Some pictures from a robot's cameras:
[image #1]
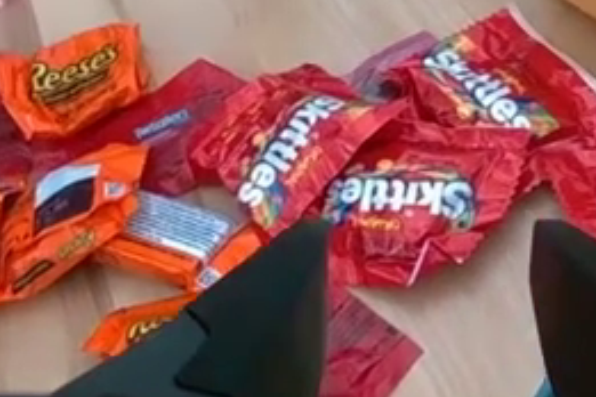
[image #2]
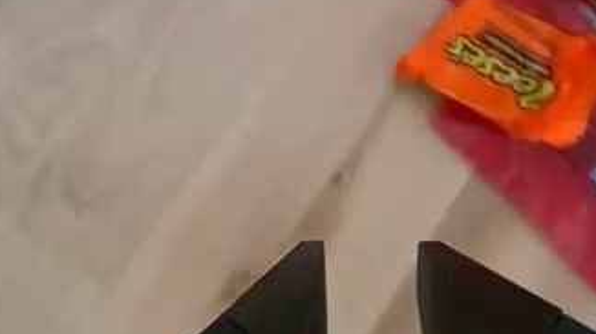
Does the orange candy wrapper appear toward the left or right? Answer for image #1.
Left.
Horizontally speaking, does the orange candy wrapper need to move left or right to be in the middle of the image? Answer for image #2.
Left.
